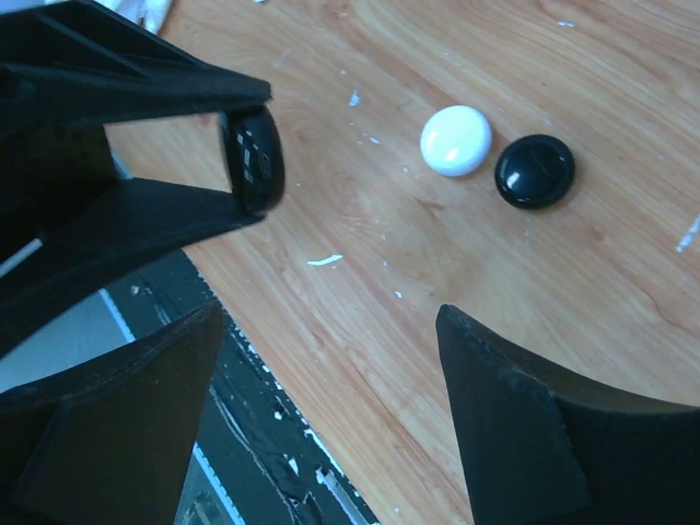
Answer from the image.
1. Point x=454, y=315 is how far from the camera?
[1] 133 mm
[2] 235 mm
1
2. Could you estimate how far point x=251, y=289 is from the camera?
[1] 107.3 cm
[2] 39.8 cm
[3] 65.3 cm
2
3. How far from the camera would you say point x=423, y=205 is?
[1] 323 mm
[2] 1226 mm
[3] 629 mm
1
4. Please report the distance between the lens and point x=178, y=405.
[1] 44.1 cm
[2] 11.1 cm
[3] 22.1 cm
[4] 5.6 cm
2
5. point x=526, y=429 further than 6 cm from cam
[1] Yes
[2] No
1
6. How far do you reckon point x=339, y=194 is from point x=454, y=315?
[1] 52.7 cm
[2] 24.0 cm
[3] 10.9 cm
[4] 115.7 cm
2
